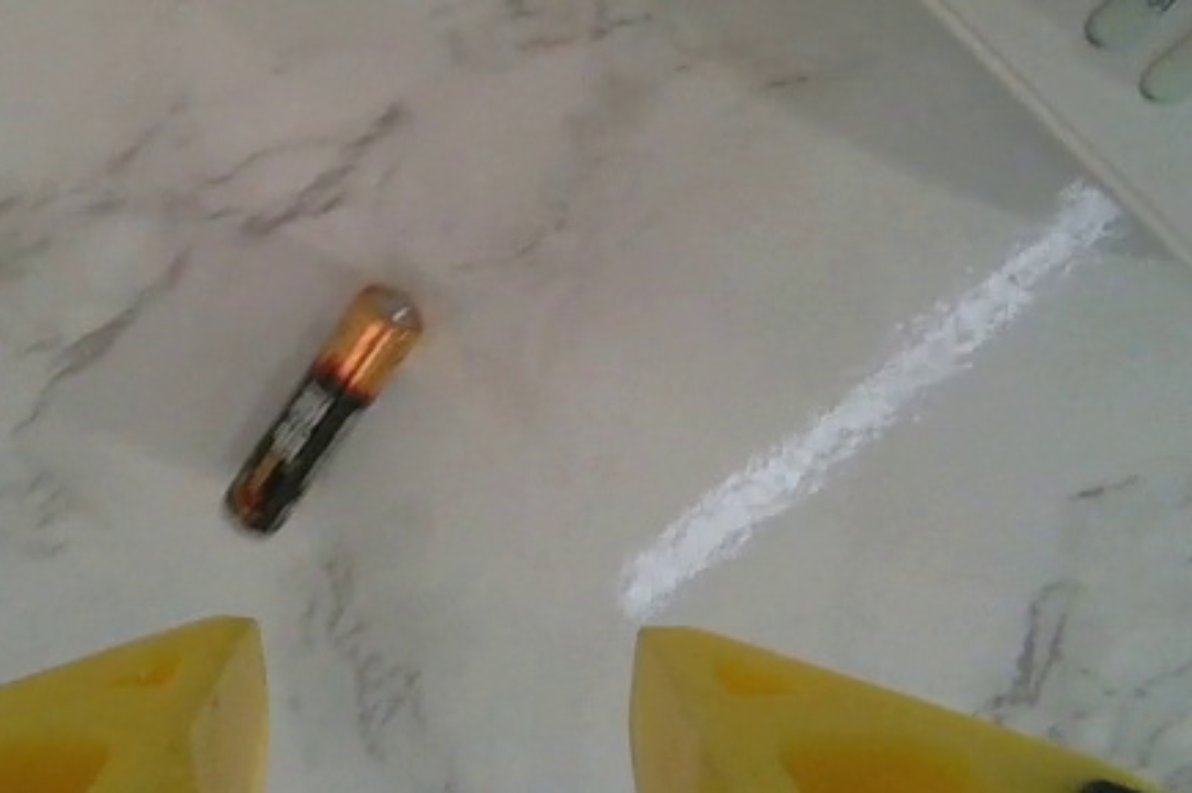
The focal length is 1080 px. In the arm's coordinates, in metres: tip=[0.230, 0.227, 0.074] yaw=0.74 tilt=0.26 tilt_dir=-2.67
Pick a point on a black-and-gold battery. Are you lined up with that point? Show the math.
Black-and-gold battery: pixel (374, 336)
Where the gripper would land: (563, 368)
Error right in the picture ~ -0.025 m
Error up in the picture ~ 0.005 m
Picture right, in the arm's axes = (cos(yaw), sin(yaw)) = (cos(0.74), sin(0.74)) = (0.738, 0.674)
Picture up, in the arm's axes = (-sin(yaw), cos(yaw)) = (-0.674, 0.738)
Move = error right * picture right + error up * picture up = -0.025 * (0.738, 0.674) + 0.005 * (-0.674, 0.738) = (-0.022, -0.013) m
Goal = tip + move = (0.230, 0.227) + (-0.022, -0.013) = (0.208, 0.214) m
Length of the move = sqrt((-0.022)**2 + (-0.013)**2) = 0.026 m
Lined up (within 0.02 m)? 0.026 >= 0.02, so no
